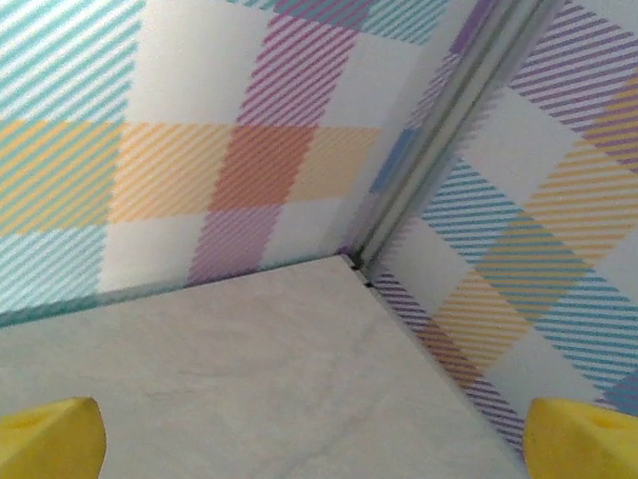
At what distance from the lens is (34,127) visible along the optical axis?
0.28m

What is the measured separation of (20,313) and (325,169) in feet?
0.96

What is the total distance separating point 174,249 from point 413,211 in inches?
11.57

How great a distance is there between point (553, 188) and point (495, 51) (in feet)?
0.48

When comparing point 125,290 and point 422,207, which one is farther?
point 422,207

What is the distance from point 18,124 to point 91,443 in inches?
9.68

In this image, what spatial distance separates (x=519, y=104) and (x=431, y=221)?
6.31 inches

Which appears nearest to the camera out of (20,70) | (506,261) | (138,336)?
(20,70)

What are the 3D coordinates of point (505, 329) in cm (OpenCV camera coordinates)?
(20.4, 9.8, 52.2)

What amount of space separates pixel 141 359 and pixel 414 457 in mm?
244

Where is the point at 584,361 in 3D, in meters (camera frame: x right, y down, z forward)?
(0.260, 0.120, 0.467)

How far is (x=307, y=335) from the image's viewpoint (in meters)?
0.46

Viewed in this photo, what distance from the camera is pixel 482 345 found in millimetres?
544

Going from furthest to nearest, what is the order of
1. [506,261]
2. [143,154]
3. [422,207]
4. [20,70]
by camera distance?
[422,207], [506,261], [143,154], [20,70]

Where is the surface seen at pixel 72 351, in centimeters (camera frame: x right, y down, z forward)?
(-18.6, 8.4, 35.3)

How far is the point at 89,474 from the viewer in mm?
87

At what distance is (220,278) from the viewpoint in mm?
492

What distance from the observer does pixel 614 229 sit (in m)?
0.43

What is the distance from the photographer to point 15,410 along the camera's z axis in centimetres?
30.6

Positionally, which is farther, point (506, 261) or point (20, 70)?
point (506, 261)

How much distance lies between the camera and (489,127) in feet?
1.67

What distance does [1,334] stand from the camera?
33.9 cm
